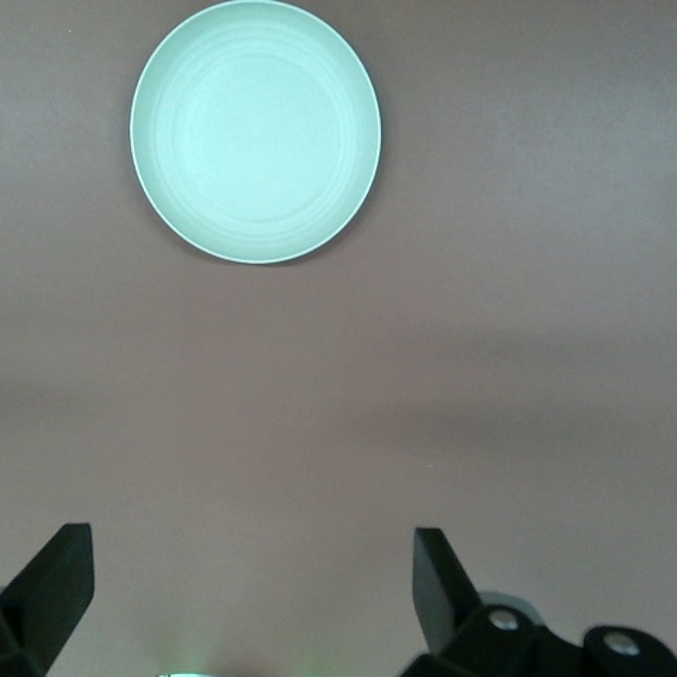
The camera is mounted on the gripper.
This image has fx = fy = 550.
I'm trying to aim at the green plate at (255, 130) — tell me the sideways and up/down shift.
left: 2.1 centimeters; up: 21.4 centimeters
How far away does the green plate at (255, 130) sit from the point where this was shot?
50.8 centimeters
